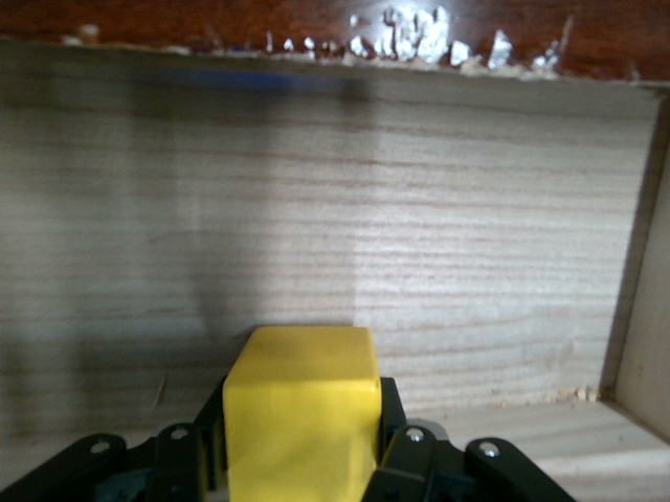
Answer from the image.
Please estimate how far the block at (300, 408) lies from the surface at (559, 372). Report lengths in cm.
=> Around 14.8 cm.
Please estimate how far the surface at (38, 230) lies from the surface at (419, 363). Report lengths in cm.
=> Best guess: 17.0 cm.
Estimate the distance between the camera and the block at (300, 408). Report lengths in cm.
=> The depth is 12.5 cm.
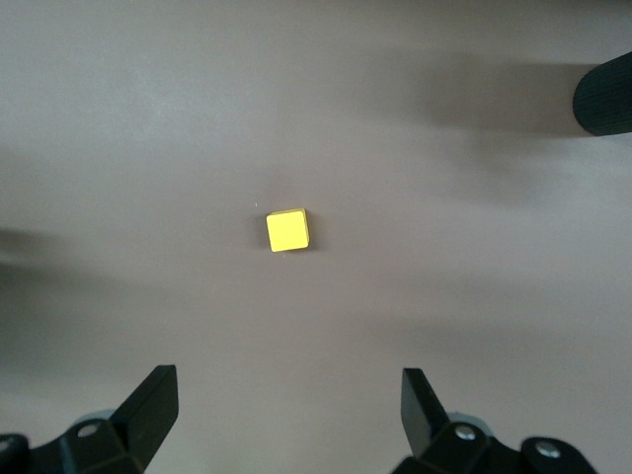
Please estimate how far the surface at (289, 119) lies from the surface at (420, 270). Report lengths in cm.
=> Around 28.6 cm.
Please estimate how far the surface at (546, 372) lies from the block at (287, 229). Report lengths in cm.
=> Best guess: 45.9 cm.
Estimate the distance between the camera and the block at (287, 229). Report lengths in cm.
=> The depth is 50.9 cm.
